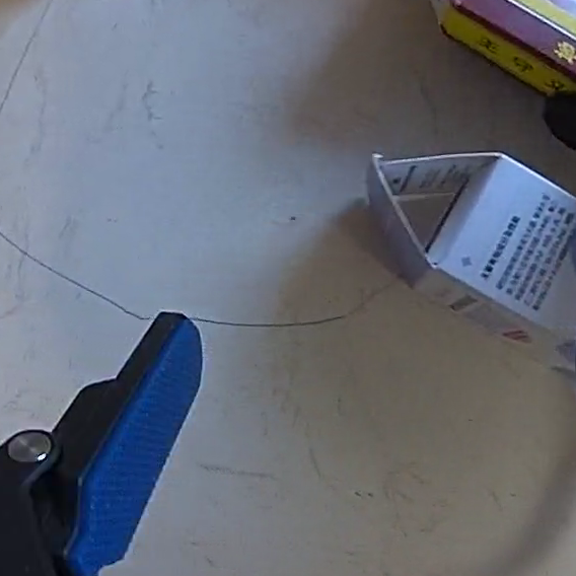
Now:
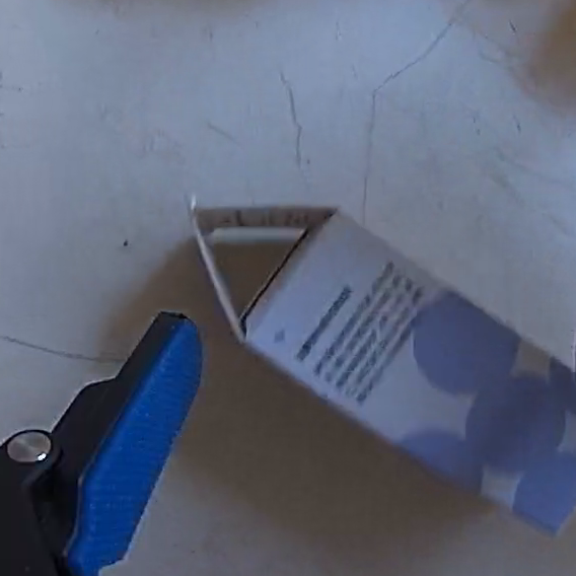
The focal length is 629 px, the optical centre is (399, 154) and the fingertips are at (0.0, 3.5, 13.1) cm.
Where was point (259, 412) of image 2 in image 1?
[432, 347]
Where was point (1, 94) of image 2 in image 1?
[154, 100]
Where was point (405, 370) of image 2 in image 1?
[567, 281]
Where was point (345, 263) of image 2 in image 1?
[511, 196]
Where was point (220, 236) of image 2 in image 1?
[399, 188]
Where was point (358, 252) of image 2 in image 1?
[520, 186]
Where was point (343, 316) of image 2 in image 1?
[515, 240]
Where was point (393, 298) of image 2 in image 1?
[552, 222]
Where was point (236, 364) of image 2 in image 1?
[408, 305]
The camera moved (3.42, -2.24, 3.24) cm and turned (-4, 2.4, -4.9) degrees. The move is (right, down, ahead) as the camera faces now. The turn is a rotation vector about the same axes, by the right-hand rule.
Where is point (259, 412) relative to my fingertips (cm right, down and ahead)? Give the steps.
Match in image 1: (432, 347)
Lens distortion: too large to triangulate
Depth by eye ≈ 16.0 cm
Right of the camera ≈ -3.9 cm
Down from the camera ≈ 7.1 cm
From the fingertips = (right, down, depth) - fingertips = (-3.9, 7.1, 16.0) - (0.0, 3.5, 13.1) = (-3.9, 3.6, 2.9) cm
Between the fingers? no
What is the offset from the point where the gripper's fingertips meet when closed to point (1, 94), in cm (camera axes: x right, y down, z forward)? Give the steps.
Match in image 1: (154, 100)
Lens distortion: too large to triangulate
Depth by eye ≈ 17.0 cm
Right of the camera ≈ -12.6 cm
Down from the camera ≈ -1.9 cm
From the fingertips = (right, down, depth) - fingertips = (-12.6, -1.9, 17.0) - (0.0, 3.5, 13.1) = (-12.6, -5.4, 3.9) cm
Between the fingers? no
